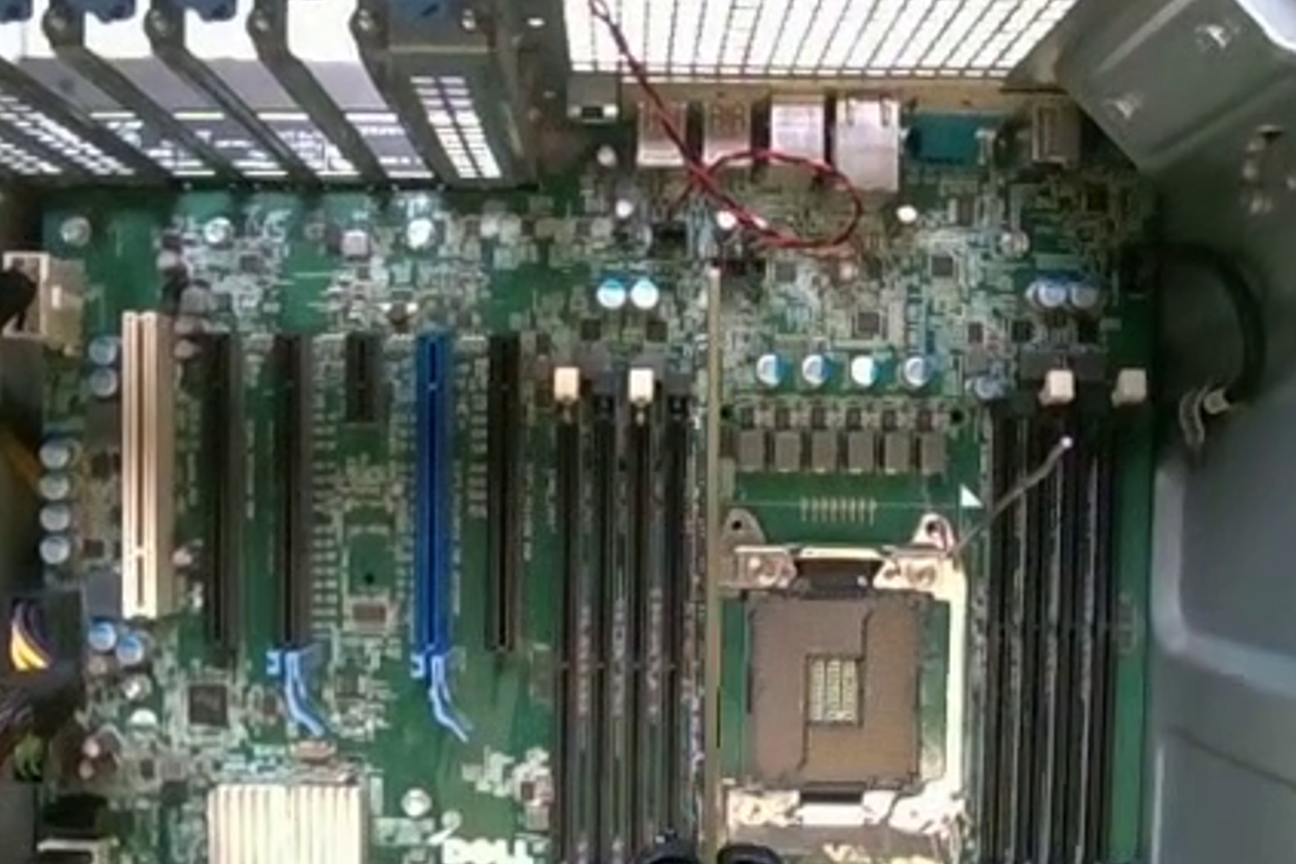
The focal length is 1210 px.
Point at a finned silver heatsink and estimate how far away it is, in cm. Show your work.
Position in the image: (286, 859)
Edge pixels: (209, 856), (363, 856)
Size in the image = 363 - 209 = 154 px
Physical size ≈ 4.3 cm
Distance from the camera = focal length * physical size / size in the image = 1210 * 4.3 / 154 = 33.8 cm
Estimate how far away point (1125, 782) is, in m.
0.35
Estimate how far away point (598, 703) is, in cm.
35.0
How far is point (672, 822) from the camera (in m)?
0.35
